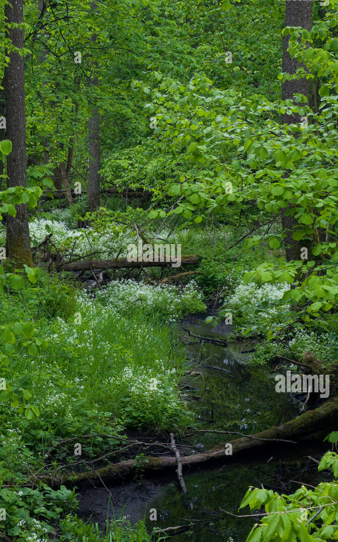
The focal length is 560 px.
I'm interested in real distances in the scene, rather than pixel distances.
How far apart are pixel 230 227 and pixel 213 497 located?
1127 cm

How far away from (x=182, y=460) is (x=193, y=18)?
13.3 metres

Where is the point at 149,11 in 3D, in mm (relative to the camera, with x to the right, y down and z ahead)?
(-535, -7140, 15533)

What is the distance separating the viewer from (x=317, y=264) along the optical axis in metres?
8.32

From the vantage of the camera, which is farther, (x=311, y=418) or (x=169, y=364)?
(x=169, y=364)

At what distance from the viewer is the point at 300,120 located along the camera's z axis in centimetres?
950

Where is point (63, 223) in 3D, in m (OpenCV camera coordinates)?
(-3.74, -1.70, 19.91)

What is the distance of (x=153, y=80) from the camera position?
11477 millimetres

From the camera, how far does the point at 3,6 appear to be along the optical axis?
10.0 m

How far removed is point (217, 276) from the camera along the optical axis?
14.8 m

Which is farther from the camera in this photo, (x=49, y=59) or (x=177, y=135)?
(x=49, y=59)

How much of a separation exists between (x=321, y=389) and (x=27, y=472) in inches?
177

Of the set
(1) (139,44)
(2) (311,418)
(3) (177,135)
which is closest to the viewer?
(3) (177,135)

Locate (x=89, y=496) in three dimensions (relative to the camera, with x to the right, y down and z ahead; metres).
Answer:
(-0.90, 2.55, 6.31)

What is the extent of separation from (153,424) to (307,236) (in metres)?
3.56

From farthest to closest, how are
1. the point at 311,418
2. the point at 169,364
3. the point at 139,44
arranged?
the point at 139,44
the point at 169,364
the point at 311,418

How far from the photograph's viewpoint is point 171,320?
12377 millimetres

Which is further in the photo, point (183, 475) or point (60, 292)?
point (60, 292)

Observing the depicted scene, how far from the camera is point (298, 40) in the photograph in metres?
7.02

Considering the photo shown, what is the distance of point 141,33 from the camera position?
13.7 m

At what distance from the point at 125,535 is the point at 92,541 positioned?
0.39 m

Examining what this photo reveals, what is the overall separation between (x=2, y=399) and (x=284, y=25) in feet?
34.9

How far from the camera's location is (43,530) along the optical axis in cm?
512
